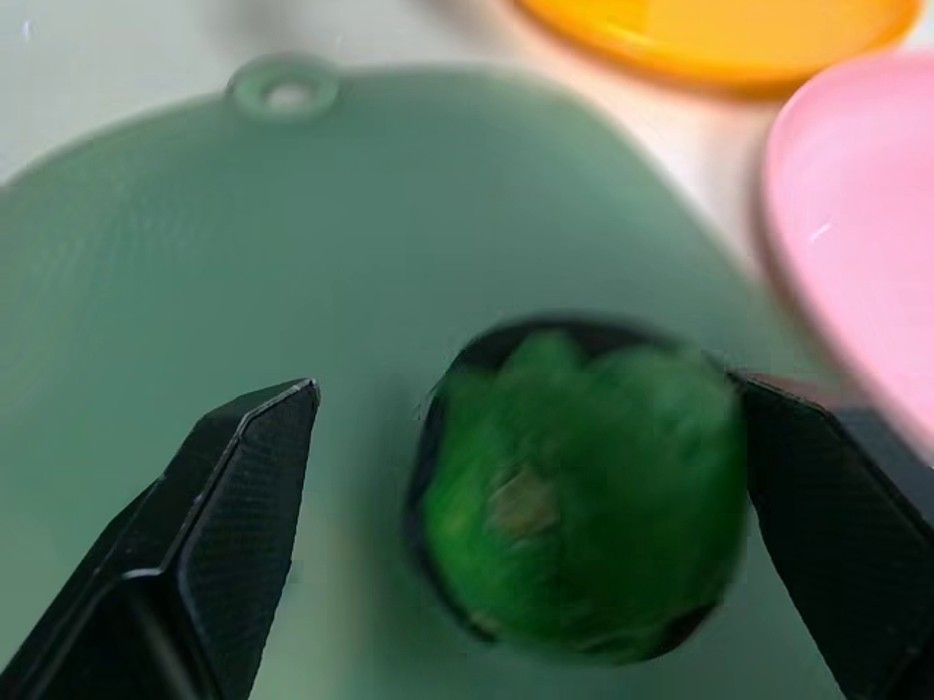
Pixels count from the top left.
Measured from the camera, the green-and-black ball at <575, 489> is 8.5 centimeters away.
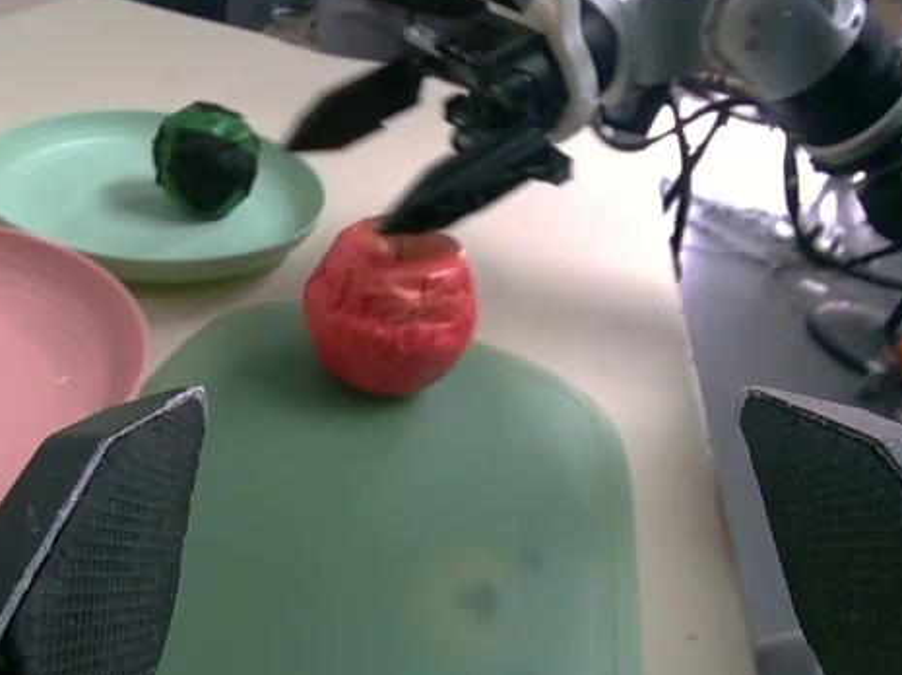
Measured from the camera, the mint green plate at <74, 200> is 42.3 centimeters away.
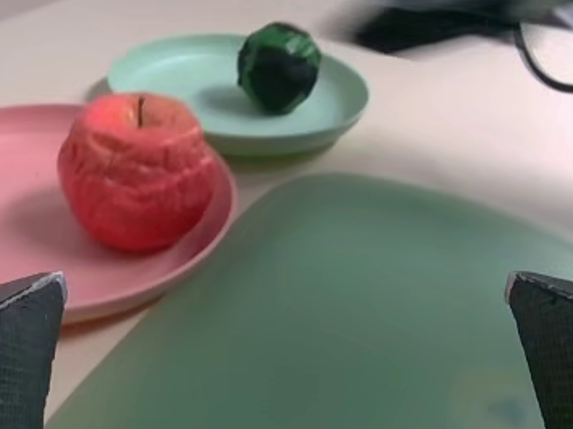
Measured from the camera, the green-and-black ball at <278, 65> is 43.7 centimeters away.
